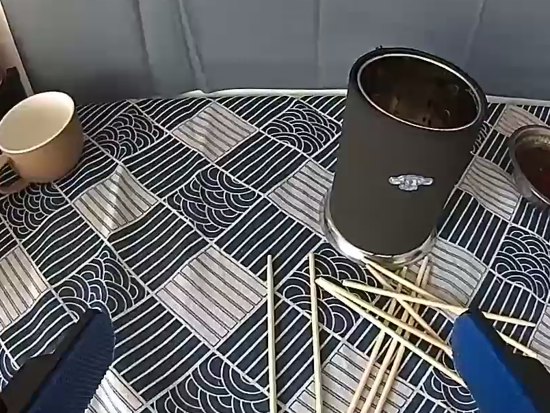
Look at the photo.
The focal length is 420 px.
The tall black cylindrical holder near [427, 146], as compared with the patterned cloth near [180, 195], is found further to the right in the image.
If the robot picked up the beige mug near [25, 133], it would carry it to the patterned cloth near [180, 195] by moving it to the right in the frame.
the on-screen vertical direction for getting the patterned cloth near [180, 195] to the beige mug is up
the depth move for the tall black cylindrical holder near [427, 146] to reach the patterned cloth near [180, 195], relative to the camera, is farther
